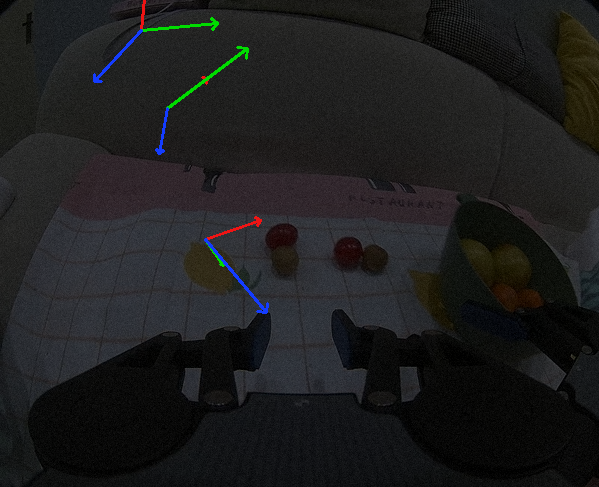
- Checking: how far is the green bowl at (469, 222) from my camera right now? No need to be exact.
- 29 centimetres
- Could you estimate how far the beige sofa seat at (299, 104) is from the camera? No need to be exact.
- 39 centimetres
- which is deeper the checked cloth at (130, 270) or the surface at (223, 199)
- the surface at (223, 199)
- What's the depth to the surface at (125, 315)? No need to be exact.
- 21 centimetres
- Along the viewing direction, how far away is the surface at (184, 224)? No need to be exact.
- 29 centimetres
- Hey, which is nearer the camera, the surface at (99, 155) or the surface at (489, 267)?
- the surface at (489, 267)
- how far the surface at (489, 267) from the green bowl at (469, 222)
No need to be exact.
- 7 centimetres
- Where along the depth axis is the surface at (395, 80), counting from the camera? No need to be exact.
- 39 centimetres
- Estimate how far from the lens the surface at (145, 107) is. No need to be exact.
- 36 centimetres
